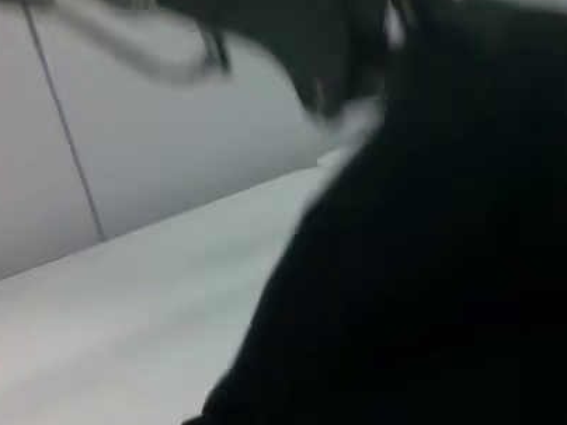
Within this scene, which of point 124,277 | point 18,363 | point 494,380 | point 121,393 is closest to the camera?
point 494,380

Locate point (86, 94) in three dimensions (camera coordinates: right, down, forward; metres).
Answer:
(-0.188, -0.113, 0.835)

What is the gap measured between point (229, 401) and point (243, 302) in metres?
0.145

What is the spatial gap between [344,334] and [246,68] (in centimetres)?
54.6

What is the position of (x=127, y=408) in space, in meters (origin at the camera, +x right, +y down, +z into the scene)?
(-0.083, 0.105, 0.463)

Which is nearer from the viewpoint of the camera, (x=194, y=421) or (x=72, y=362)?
(x=194, y=421)

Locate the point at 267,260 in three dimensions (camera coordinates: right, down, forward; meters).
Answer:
(-0.012, 0.035, 0.633)

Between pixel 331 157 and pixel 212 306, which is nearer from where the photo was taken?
pixel 212 306

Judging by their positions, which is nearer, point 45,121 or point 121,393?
point 121,393

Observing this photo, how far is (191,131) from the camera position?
885mm

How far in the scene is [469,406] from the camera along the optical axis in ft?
1.202

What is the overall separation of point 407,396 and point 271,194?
0.439 meters

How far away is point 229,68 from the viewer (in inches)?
35.07

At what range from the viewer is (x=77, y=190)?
33.30 inches

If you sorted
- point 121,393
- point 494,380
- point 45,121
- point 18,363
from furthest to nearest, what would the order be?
point 45,121, point 18,363, point 121,393, point 494,380

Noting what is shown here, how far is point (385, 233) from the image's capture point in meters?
0.377

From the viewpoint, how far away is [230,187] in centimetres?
91.4

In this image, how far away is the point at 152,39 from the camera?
2.797 ft

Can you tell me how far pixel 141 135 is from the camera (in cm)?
86.4

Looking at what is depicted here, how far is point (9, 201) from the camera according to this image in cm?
82.0

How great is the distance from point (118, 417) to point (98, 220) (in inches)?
16.74

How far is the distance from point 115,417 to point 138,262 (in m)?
0.258

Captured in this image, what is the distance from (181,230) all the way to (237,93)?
20.0 cm
